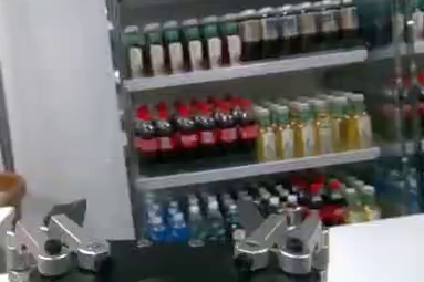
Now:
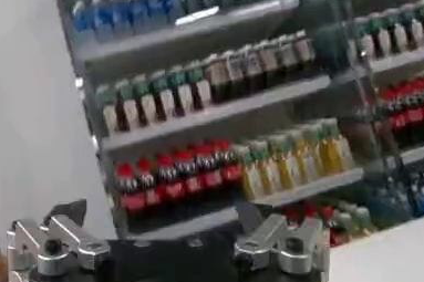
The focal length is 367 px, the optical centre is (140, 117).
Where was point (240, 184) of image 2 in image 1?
[254, 144]
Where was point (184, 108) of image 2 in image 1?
[211, 61]
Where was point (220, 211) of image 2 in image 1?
[230, 169]
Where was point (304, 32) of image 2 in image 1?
out of view
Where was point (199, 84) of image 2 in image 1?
[230, 38]
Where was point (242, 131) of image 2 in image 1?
[266, 92]
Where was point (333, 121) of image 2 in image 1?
[360, 96]
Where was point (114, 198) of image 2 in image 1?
[128, 137]
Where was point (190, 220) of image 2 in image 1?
[199, 171]
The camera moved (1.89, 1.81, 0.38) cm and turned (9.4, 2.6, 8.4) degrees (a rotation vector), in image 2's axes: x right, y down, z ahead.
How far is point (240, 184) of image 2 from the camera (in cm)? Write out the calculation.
In image 1: (254, 144)
Lens distortion: small
Corrected for the turn = (254, 144) rotated by (-9.4, -2.6, -8.4) degrees = (245, 189)
Disparity in x = 245 - 240 = 5 px, too small to triangulate
Depth: about 134.2 cm
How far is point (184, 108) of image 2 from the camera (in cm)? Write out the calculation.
In image 1: (211, 61)
Lens distortion: small
Corrected for the turn = (211, 61) rotated by (-9.4, -2.6, -8.4) degrees = (189, 113)
Disparity in x = 189 - 184 = 5 px, too small to triangulate
Depth: about 135.5 cm
